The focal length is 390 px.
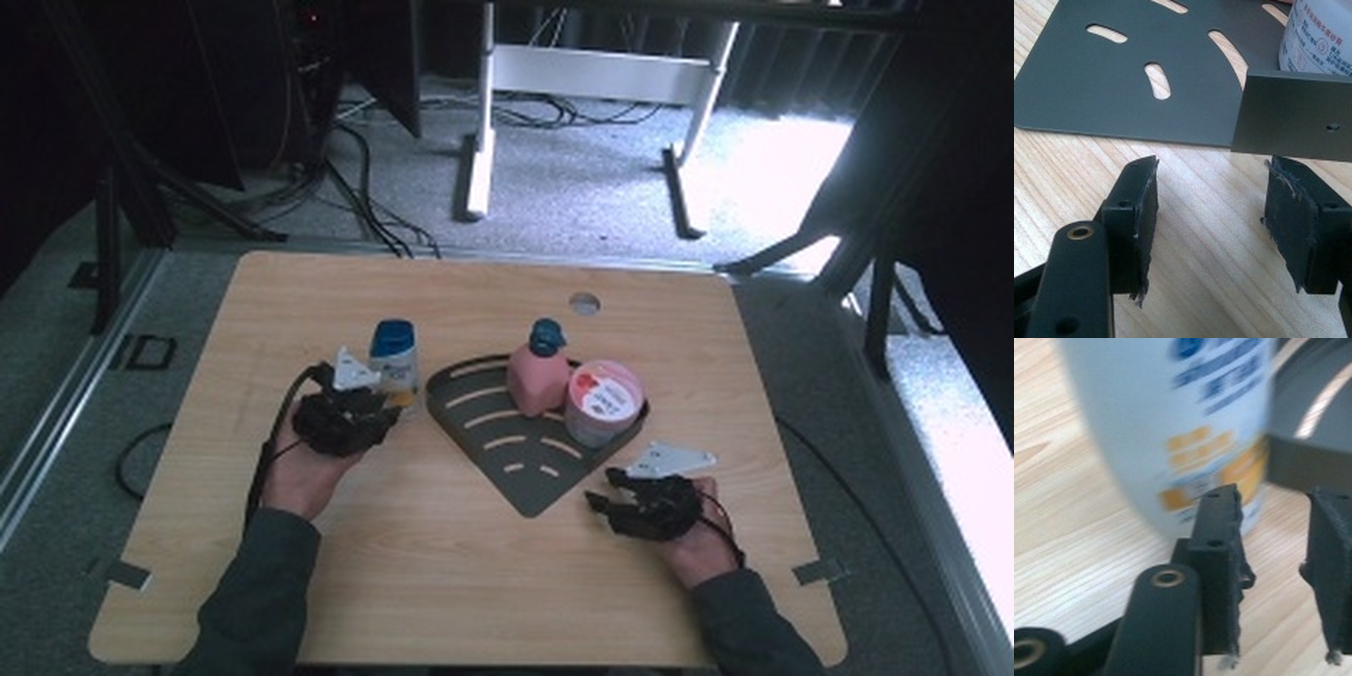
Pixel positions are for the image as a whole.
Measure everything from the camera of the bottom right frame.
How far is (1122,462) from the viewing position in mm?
124

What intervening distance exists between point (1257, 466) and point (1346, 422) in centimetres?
10.0

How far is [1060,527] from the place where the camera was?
20.6 cm

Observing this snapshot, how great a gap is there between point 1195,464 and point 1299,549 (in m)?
0.09

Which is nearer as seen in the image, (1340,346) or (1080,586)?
(1080,586)

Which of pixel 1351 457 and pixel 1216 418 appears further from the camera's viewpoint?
pixel 1351 457

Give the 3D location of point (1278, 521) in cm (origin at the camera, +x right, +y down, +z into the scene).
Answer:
(4.8, 0.7, 18.9)

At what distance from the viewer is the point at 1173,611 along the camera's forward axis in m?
0.07

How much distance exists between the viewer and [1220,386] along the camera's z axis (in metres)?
0.10

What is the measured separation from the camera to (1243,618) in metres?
0.17

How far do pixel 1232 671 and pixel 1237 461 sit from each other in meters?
0.09

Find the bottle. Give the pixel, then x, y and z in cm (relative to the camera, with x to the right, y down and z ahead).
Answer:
[1173,407], at (-0.2, -2.7, 10.4)

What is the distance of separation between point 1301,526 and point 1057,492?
130mm

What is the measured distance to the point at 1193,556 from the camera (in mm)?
78

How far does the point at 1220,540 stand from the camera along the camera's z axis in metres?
0.08

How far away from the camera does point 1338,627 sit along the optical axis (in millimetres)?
80

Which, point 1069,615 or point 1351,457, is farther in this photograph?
point 1069,615

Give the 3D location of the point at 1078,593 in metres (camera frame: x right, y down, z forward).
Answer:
(-0.048, 0.040, 0.188)
